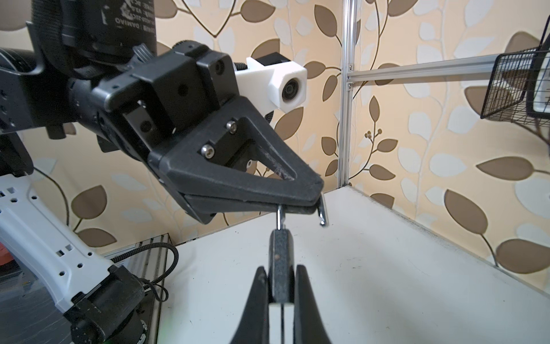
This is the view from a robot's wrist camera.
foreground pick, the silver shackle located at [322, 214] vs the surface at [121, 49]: the silver shackle located at [322, 214]
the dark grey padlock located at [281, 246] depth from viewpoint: 9.1 cm
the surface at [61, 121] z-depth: 15.0 cm
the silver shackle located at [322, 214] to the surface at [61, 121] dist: 20.7 cm
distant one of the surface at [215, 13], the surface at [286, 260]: the surface at [215, 13]
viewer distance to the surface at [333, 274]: 46.1 cm
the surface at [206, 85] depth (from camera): 11.1 cm
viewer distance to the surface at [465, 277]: 42.8 cm
